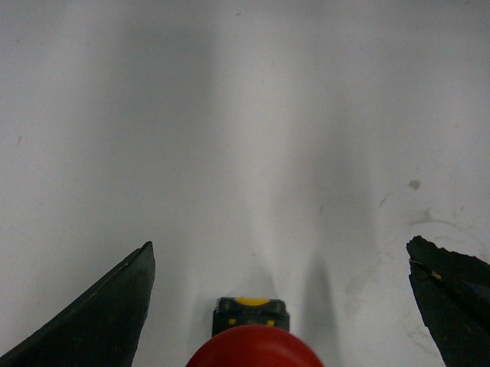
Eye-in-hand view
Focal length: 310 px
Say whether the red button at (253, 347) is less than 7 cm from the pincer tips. yes
